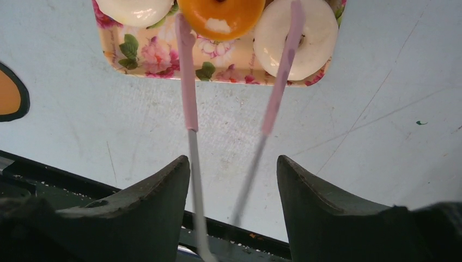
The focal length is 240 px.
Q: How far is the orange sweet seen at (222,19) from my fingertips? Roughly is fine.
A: About 4 in from the orange sweet seen at (222,19).
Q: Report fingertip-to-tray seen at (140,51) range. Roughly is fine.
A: It measures 6 in.
